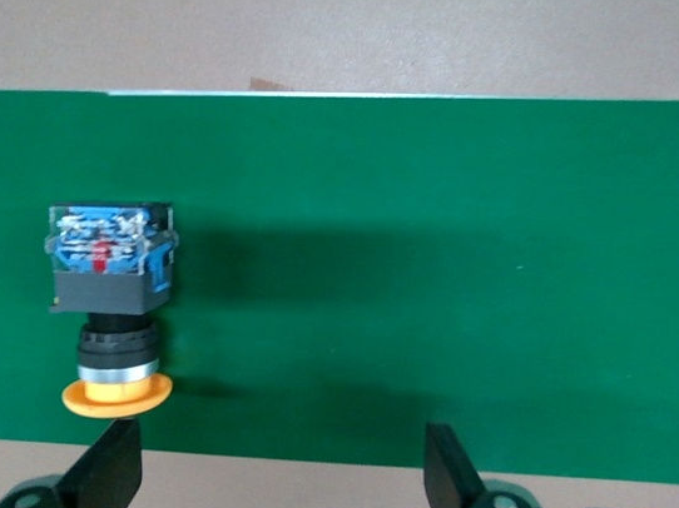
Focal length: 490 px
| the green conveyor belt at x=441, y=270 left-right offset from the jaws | Right: 5.7 cm |
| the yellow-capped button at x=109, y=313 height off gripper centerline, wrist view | Up: 4.1 cm |
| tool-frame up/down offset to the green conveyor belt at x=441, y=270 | Up: 5.2 cm |
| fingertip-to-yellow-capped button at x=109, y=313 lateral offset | Left: 6.0 cm |
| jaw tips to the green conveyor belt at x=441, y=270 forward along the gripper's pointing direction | 2.5 cm |
